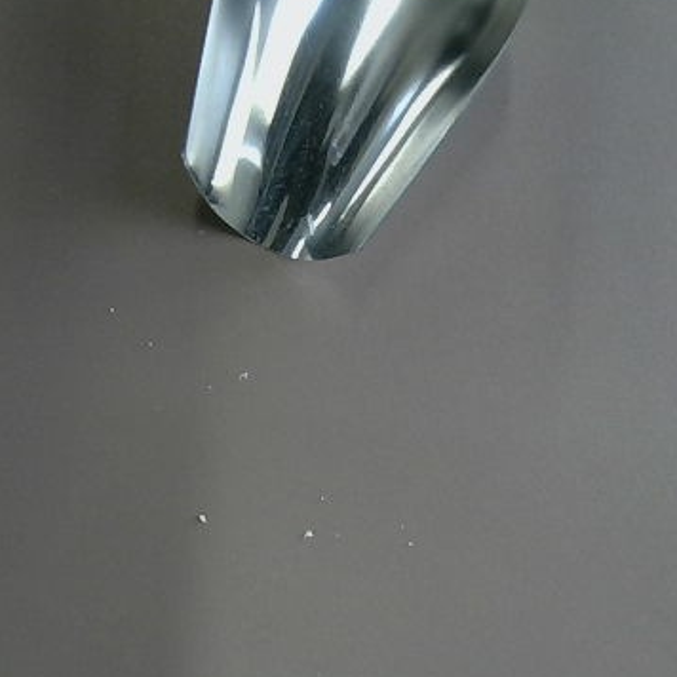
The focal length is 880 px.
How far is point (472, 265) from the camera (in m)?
0.323
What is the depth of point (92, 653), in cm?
33.0
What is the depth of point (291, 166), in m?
0.305
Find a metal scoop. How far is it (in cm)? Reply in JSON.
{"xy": [350, 50], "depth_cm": 29.7}
